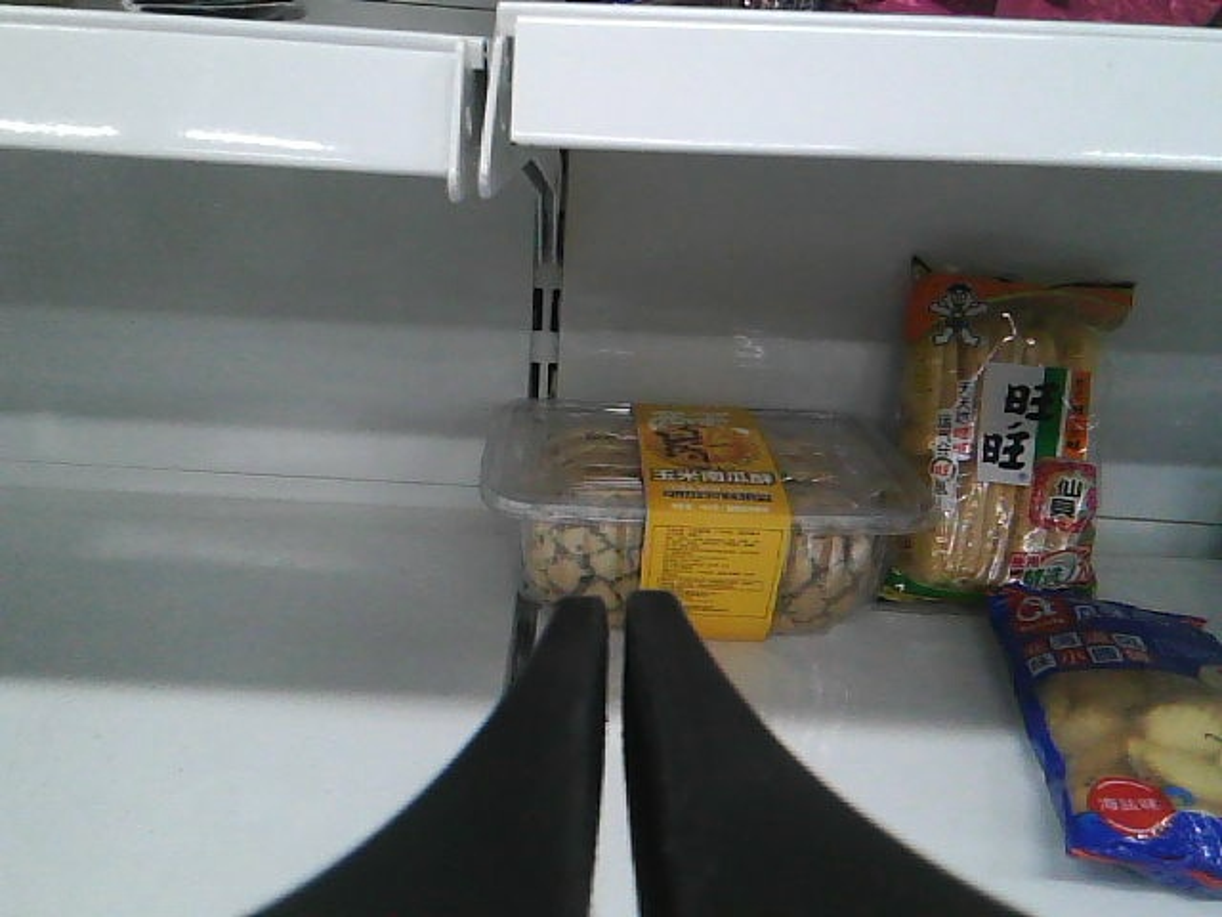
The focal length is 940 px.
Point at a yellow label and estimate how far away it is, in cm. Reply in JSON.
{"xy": [718, 524], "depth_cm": 47.1}
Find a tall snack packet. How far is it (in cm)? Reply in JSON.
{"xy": [1003, 352], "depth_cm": 55.3}
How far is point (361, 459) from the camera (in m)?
0.640
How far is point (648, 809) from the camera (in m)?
0.088
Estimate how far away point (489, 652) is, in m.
0.505
